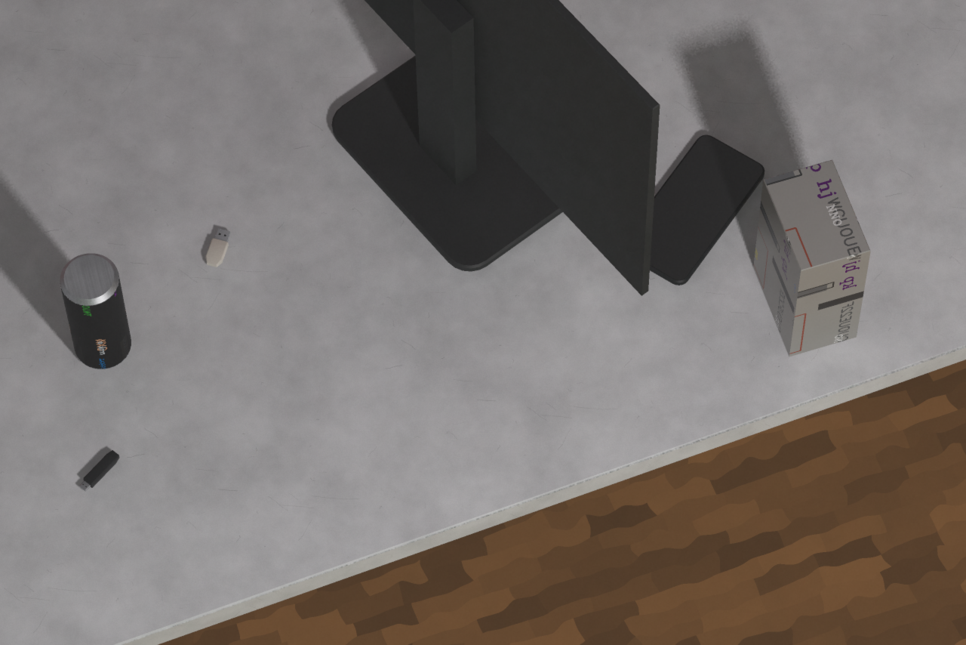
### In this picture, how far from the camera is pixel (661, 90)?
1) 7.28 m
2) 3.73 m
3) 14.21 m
2

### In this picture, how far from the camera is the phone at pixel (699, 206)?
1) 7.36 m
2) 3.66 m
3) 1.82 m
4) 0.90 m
2

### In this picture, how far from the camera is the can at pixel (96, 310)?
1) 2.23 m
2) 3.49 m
2

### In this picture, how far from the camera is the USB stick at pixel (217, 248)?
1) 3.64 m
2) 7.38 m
1

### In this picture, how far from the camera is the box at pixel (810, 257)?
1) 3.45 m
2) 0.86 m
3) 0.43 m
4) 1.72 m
1

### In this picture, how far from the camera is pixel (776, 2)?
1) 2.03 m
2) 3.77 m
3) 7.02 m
2

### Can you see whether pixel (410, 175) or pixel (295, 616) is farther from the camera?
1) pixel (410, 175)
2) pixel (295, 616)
2

